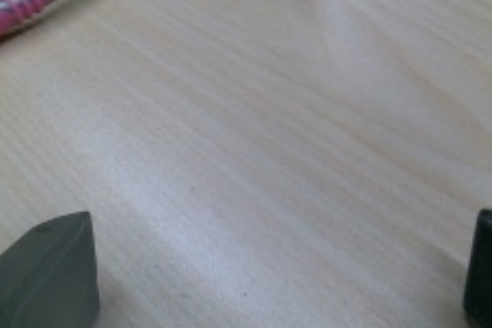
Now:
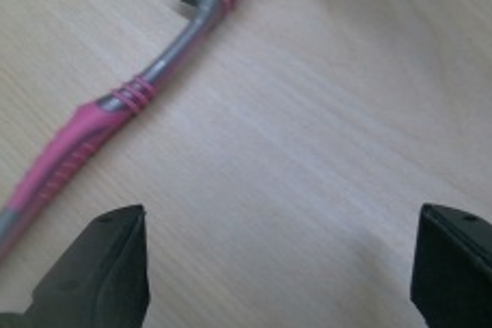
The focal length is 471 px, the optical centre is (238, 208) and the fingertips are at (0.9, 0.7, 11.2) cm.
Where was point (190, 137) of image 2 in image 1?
[75, 50]
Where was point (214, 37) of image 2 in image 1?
out of view
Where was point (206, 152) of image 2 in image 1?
[86, 61]
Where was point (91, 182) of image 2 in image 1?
out of view
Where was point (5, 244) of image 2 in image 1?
out of view
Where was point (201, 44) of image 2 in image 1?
out of view
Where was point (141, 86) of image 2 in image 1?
out of view
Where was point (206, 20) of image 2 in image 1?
out of view
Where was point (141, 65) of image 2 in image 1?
out of view
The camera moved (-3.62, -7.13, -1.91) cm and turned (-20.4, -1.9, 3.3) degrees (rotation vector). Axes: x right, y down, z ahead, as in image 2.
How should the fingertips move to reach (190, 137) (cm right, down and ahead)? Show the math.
In image 1: (75, 50)
Lens distortion: small
With the camera's turn undone = (75, 50) rotated by (20.4, 1.9, -3.3) degrees = (44, -156)
Shift in y = -156 - 137 = -293 px
Pixels from centre = -156 - 208 = -364 px
Depth = (focal length × move down - pixels from centre × move ahead) / shift = (471 × (-7.13) - (-364) × (-1.91)) / (-293) = (-3358.23 - 695.24) / (-293) = -4053.47 / (-293) = 13.8 cm
Right of the camera = (x - centre x) × depth / focal length = (190 - 238) × 13.8 / 471 = -1.4 cm
Down from the camera = (y - centre y) × depth / focal length = (137 - 208) × 13.8 / 471 = -2.1 cm
Offset = (right, down, depth) - fingertips = (-1.4, -2.1, 13.8) - (0.9, 0.7, 11.2) = (-2.3, -2.8, 2.6) cm
Would the fingertips close on that exact spot? no
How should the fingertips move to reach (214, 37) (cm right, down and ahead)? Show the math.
In image 1: out of view, so can't triangulate
Estimated depth ≈ 14.2 cm
Right of the camera = (x - centre x) × depth / focal length = (214 - 238) × 14.2 / 471 = -0.7 cm
Down from the camera = (y - centre y) × depth / focal length = (37 - 208) × 14.2 / 471 = -5.2 cm
Offset = (right, down, depth) - fingertips = (-0.7, -5.2, 14.2) - (0.9, 0.7, 11.2) = (-1.6, -5.9, 3.0) cm
Would the fingertips close on that exact spot? no
